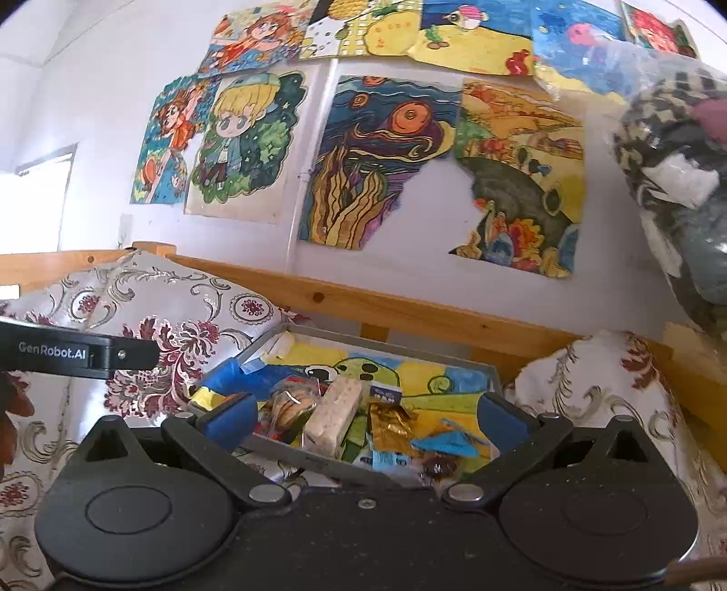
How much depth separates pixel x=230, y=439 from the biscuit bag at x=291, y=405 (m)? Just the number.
0.259

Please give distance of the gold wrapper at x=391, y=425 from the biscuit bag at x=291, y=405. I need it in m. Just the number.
0.112

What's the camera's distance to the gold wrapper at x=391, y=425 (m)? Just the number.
0.357

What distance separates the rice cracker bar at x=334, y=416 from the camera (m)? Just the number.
0.338

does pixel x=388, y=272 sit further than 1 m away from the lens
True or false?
False

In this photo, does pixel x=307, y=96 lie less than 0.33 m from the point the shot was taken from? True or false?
False

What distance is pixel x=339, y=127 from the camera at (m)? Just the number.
0.601

